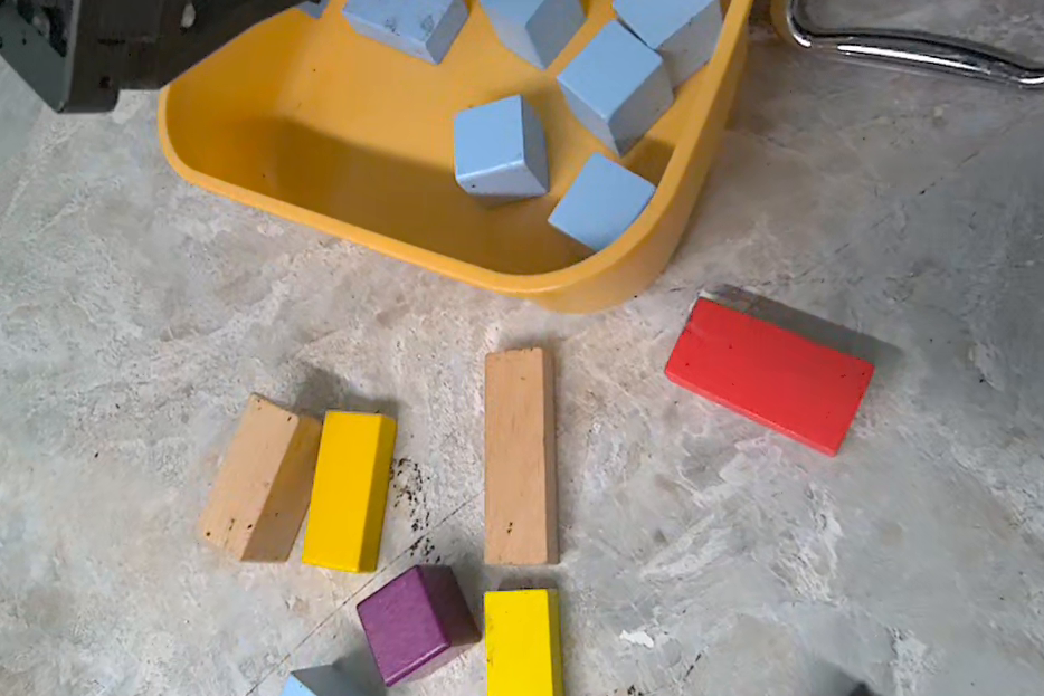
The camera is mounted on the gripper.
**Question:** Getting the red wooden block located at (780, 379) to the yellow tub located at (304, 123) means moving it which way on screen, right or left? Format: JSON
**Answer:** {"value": "left"}

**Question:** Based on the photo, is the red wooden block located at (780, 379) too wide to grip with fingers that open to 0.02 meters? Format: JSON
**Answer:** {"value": true}

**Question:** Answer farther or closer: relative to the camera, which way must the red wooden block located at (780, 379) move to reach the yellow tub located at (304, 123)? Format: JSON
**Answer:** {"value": "farther"}

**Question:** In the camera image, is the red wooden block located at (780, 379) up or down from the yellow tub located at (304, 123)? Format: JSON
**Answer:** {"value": "down"}

